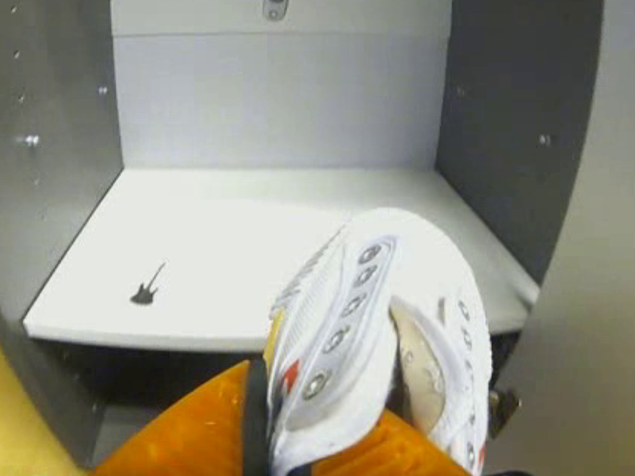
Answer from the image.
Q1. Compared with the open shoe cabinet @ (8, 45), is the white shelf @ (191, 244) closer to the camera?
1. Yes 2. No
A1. 2. No

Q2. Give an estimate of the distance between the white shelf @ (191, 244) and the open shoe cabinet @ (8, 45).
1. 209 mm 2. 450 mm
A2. 1. 209 mm

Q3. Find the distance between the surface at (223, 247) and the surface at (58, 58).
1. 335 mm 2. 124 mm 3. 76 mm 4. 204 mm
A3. 4. 204 mm

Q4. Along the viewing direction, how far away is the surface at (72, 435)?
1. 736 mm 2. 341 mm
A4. 2. 341 mm

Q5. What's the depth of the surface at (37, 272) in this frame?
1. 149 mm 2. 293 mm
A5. 2. 293 mm

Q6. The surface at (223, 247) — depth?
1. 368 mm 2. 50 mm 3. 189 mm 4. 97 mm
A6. 1. 368 mm

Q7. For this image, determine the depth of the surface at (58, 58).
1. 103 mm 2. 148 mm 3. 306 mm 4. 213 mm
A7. 3. 306 mm

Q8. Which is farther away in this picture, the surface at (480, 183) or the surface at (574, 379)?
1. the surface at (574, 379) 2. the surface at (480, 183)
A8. 2. the surface at (480, 183)

